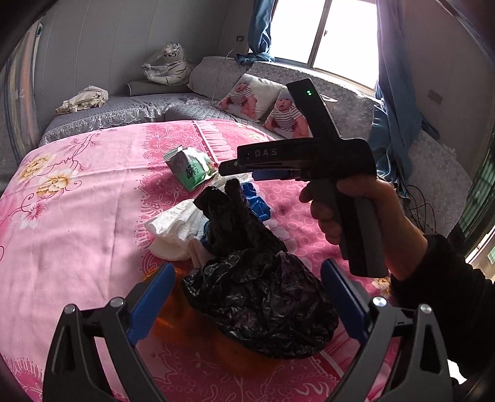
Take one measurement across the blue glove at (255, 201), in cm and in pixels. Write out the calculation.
Actual size ≈ 5.9 cm
Edges: (242, 183), (268, 219)
Size in pixels = sqrt((268 - 242)^2 + (219 - 183)^2) = 44 px
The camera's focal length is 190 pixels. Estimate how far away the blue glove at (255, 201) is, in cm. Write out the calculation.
Depth = focal length * actual size / size in pixels = 190 * 5.9 / 44 = 25.5 cm
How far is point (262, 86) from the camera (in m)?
1.141
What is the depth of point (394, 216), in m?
0.137
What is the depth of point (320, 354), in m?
0.130
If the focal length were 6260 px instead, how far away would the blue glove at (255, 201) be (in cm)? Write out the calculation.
Depth = focal length * actual size / size in pixels = 6260 * 5.9 / 44 = 839.4 cm
